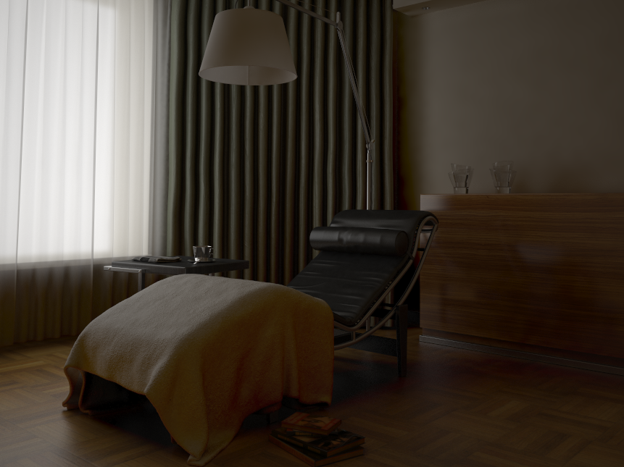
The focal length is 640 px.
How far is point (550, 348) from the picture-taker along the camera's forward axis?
3476mm

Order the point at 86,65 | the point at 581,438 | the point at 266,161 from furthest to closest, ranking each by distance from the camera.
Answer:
the point at 266,161 → the point at 86,65 → the point at 581,438

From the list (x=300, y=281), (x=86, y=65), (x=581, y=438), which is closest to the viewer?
(x=581, y=438)

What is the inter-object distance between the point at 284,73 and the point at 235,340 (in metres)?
1.35

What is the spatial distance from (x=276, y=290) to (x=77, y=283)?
1826 mm

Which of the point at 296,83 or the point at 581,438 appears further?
the point at 296,83

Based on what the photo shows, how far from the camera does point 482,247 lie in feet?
12.1

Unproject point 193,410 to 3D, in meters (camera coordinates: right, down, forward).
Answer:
(-0.39, 0.57, 2.15)

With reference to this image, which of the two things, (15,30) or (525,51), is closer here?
(15,30)

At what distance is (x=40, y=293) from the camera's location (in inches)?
144

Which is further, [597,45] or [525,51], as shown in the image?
[525,51]

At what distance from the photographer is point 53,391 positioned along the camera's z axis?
2.84 meters

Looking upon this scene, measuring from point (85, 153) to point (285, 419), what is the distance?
7.58 feet

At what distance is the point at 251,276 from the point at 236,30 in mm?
1948

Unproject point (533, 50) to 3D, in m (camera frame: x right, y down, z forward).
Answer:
(1.37, -1.13, 3.87)

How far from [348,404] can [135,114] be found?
2411 millimetres

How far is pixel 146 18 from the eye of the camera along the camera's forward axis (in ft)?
13.6

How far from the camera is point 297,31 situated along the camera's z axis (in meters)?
4.27

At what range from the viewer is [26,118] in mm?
3565

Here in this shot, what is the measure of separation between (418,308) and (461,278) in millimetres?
765

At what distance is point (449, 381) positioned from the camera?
3091 mm

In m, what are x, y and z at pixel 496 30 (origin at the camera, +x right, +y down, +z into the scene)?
(1.19, -1.30, 4.02)

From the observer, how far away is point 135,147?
162 inches
